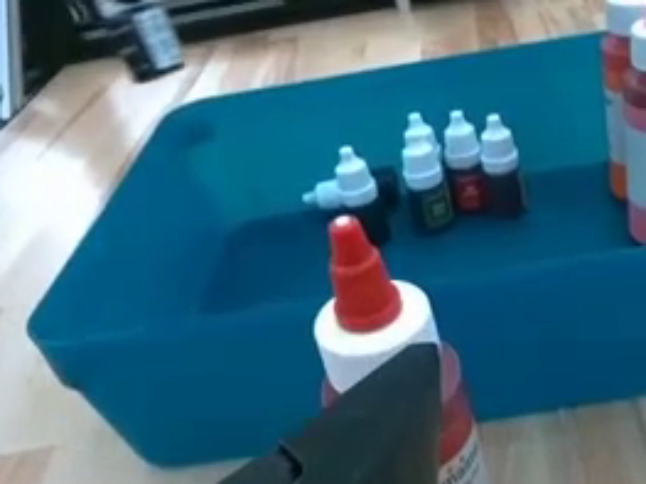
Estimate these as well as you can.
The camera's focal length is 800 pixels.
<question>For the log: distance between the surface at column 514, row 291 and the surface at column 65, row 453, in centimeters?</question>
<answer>19.0</answer>
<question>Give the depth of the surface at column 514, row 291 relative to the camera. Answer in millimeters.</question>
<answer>235</answer>
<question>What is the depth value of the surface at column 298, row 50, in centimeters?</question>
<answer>66.6</answer>
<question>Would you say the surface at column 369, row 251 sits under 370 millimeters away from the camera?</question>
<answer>yes</answer>
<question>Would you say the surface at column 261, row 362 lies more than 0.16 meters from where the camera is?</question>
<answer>yes</answer>
